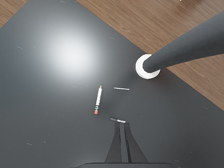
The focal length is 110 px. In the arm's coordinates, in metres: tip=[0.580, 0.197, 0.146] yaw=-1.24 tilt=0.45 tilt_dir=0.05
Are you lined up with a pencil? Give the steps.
Pencil: at (98, 100)
Spot straight below the gripper: (109, 108)
Offset right in the image ~ -0.040 m
Offset up in the image ~ 0.029 m
Image right, in the arm's axes = (cos(yaw), sin(yaw)) = (cos(-1.24), sin(-1.24)) = (0.325, -0.946)
Image up, in the arm's axes = (-sin(yaw), cos(yaw)) = (0.946, 0.325)
Move = offset right * image right + offset up * image up = -0.040 * (0.325, -0.946) + 0.029 * (0.946, 0.325) = (0.014, 0.047) m
Target = tip + move = (0.580, 0.197) + (0.014, 0.047) = (0.594, 0.244) m
Distance to move = sqrt(0.014**2 + 0.047**2) = 0.049 m
Lined up (within 0.02 m)? 0.049 >= 0.02, so no
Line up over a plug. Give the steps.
Plug: at (116, 120)
Spot straight below the gripper: (109, 108)
Offset right in the image ~ 0.024 m
Offset up in the image ~ -0.039 m
Image right, in the arm's axes = (cos(yaw), sin(yaw)) = (cos(-1.24), sin(-1.24)) = (0.325, -0.946)
Image up, in the arm's axes = (-sin(yaw), cos(yaw)) = (0.946, 0.325)
Move = offset right * image right + offset up * image up = 0.024 * (0.325, -0.946) + (-0.039) * (0.946, 0.325) = (-0.029, -0.035) m
Target = tip + move = (0.580, 0.197) + (-0.029, -0.035) = (0.551, 0.162) m
Distance to move = sqrt((-0.029)**2 + (-0.035)**2) = 0.045 m
Lined up before moving (within 0.02 m)? 0.045 >= 0.02, so no
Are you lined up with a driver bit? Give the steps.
Driver bit: at (120, 88)
Spot straight below the gripper: (109, 108)
Offset right in the image ~ 0.040 m
Offset up in the image ~ 0.069 m
Image right, in the arm's axes = (cos(yaw), sin(yaw)) = (cos(-1.24), sin(-1.24)) = (0.325, -0.946)
Image up, in the arm's axes = (-sin(yaw), cos(yaw)) = (0.946, 0.325)
Move = offset right * image right + offset up * image up = 0.040 * (0.325, -0.946) + 0.069 * (0.946, 0.325) = (0.078, -0.015) m
Target = tip + move = (0.580, 0.197) + (0.078, -0.015) = (0.658, 0.182) m
Distance to move = sqrt(0.078**2 + (-0.015)**2) = 0.079 m
Lined up (within 0.02 m)? 0.079 >= 0.02, so no
